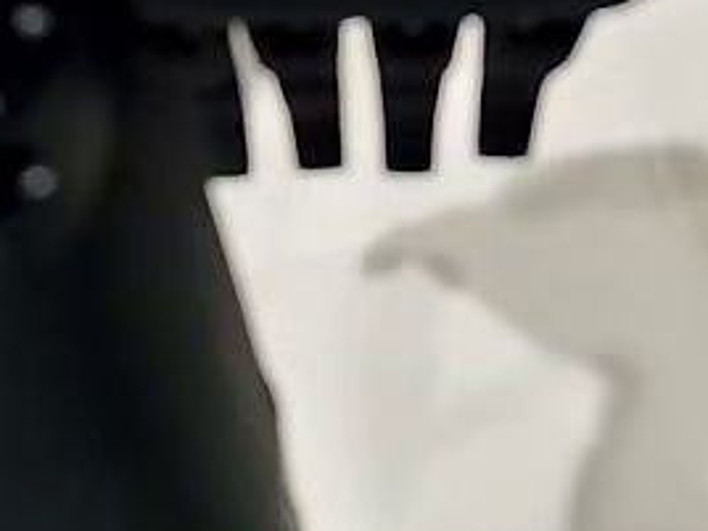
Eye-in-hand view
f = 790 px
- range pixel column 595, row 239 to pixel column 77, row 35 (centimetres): 19
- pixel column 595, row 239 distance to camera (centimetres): 23
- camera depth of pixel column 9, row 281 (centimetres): 6
